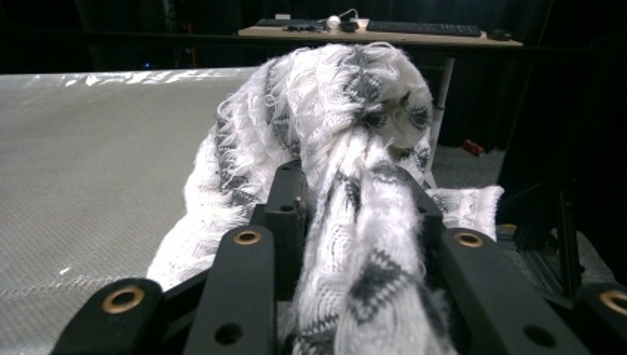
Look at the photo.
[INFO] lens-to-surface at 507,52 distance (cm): 97.0
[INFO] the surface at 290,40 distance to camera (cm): 108.1
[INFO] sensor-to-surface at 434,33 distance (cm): 118.5
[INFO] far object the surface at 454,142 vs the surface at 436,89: surface at 454,142
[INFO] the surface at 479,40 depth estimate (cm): 108.8
